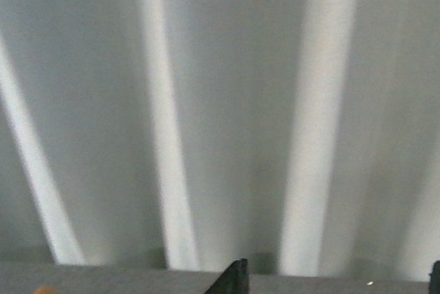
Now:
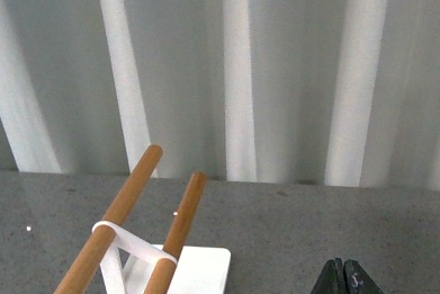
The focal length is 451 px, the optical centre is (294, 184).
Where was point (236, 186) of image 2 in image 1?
[175, 278]
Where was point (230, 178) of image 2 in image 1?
[170, 265]
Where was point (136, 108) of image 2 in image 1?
[50, 198]
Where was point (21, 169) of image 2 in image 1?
out of view
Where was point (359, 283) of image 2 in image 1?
on the gripper
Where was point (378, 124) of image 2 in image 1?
[337, 214]
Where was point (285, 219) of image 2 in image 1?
out of view
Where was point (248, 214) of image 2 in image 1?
out of view
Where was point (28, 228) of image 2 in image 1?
out of view
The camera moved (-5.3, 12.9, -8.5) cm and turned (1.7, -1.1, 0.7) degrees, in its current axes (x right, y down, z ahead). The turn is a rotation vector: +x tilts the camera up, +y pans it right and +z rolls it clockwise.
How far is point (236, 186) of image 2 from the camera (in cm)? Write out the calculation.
Match in image 1: (175, 278)
Lens distortion: small
With the camera's turn undone = (175, 278) rotated by (-1.7, 1.1, -0.7) degrees = (185, 293)
Disparity in y = 293 - 186 = 107 px
Pixels from centre = 293 - 184 = 109 px
Depth = (focal length * move down - pixels from centre * move ahead) / disparity = (451 * 12.9 - 109 * (-8.5)) / 107 = (5817.9 - (-926.5)) / 107 = 6744.4 / 107 = 63.0 cm
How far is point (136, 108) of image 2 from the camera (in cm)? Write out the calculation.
Match in image 1: (50, 198)
Lens distortion: small
With the camera's turn undone = (50, 198) rotated by (-1.7, 1.1, -0.7) degrees = (61, 214)
Disparity in y = 214 - 108 = 106 px
Pixels from centre = 214 - 184 = 30 px
Depth = (focal length * move down - pixels from centre * move ahead) / disparity = (451 * 12.9 - 30 * (-8.5)) / 106 = (5817.9 - (-255)) / 106 = 6072.9 / 106 = 57.3 cm
